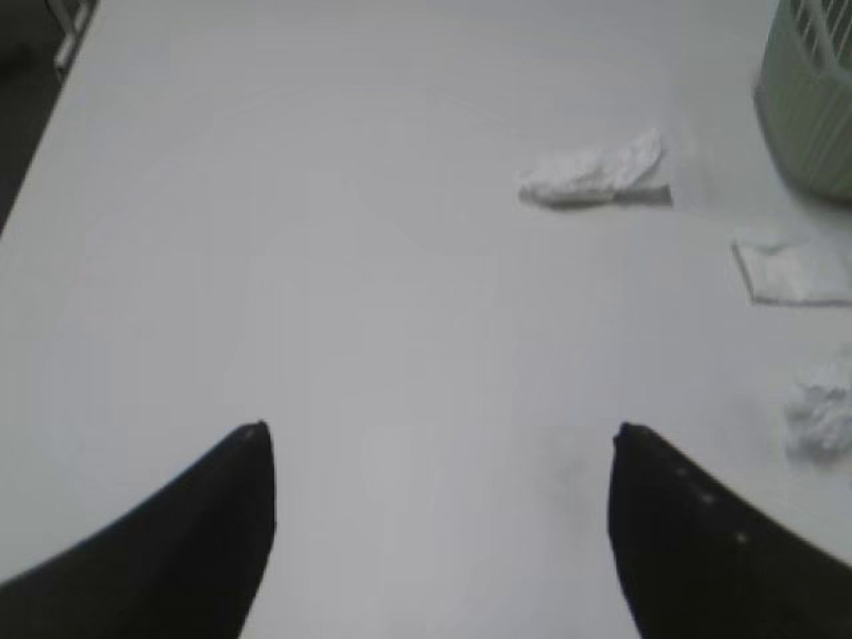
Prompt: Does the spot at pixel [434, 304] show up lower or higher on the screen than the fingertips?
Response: Higher.

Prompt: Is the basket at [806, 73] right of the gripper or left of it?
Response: right

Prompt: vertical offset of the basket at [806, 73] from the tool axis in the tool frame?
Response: Up by 6.2 cm.

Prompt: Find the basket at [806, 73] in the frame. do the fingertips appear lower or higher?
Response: Lower.

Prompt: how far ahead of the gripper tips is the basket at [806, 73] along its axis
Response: 31.7 cm.

